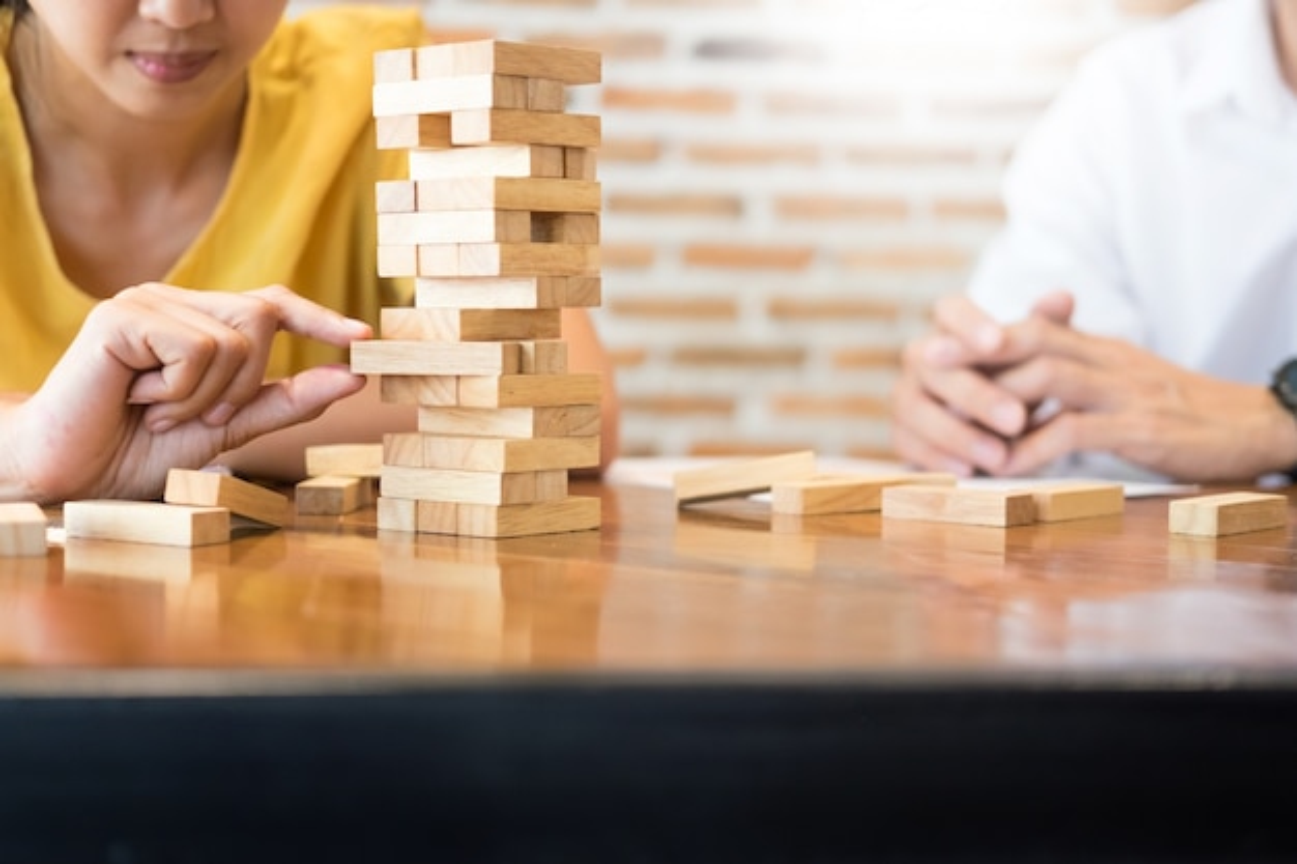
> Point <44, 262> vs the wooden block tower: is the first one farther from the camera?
Yep
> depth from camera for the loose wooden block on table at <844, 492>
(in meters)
Approx. 1.19 m
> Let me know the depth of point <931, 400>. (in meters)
Approx. 1.56 m
